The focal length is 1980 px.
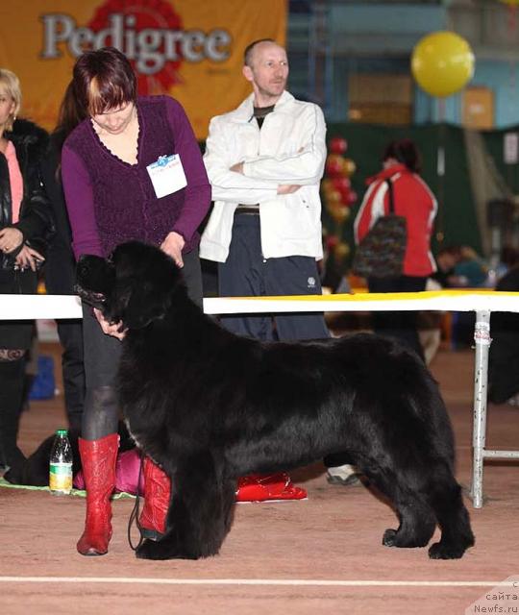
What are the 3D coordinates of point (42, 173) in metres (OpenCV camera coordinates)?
(-1.09, -0.67, 9.93)

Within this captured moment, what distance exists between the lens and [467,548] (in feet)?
24.4

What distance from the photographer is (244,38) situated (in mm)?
22390

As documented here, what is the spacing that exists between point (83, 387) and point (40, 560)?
3530 mm

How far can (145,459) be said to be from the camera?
26.0 ft

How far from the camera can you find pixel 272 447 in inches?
283

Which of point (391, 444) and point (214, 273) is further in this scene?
point (214, 273)

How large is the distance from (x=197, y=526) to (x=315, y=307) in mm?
2024

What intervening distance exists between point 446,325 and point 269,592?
1756cm

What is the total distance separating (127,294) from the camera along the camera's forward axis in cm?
681

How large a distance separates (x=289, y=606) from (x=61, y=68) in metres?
17.4

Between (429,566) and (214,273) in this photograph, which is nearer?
(429,566)

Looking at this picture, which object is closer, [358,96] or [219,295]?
[219,295]

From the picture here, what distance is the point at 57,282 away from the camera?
10.3 metres

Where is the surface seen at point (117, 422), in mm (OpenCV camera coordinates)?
(-553, 448, 7723)

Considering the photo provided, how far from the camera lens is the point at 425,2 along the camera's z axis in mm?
44665

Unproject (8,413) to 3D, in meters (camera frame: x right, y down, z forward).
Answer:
(-1.29, 0.54, 10.13)

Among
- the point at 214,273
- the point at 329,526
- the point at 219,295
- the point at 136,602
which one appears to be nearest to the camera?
the point at 136,602

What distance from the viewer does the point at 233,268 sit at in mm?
9713

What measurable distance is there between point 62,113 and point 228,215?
0.94 m

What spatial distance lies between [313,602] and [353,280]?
17.6 metres

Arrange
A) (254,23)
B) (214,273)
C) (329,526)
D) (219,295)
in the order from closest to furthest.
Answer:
1. (329,526)
2. (219,295)
3. (214,273)
4. (254,23)

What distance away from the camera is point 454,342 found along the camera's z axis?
2356 centimetres
